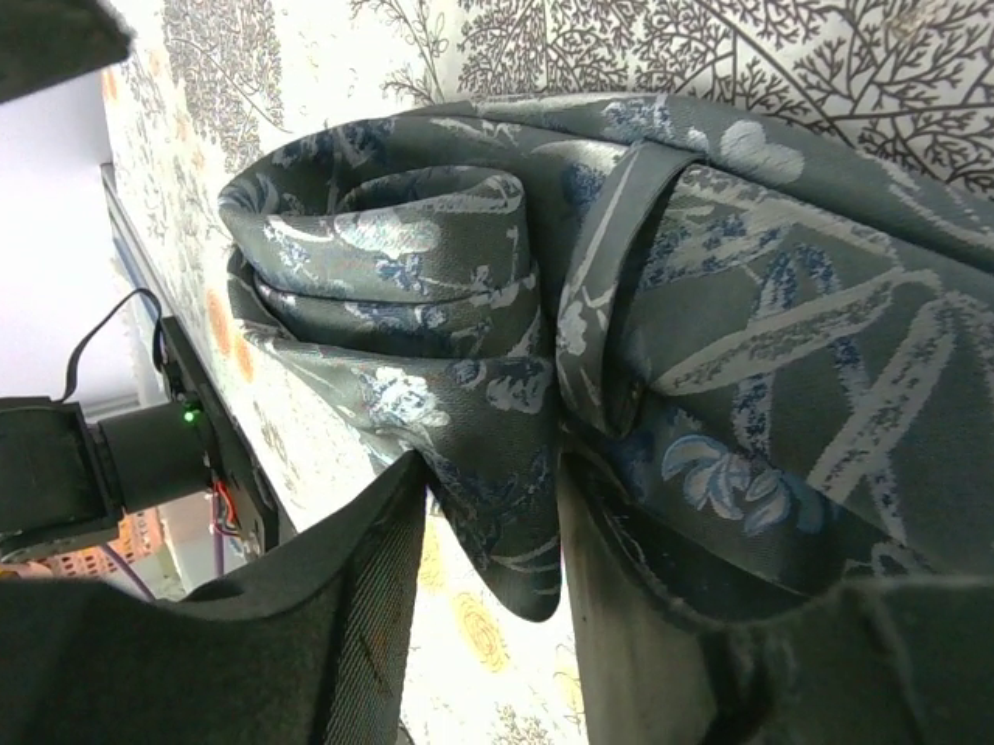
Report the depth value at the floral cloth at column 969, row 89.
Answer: 7.7 centimeters
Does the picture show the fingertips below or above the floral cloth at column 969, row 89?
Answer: below
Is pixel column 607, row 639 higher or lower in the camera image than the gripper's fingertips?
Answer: lower
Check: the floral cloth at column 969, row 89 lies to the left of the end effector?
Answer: no
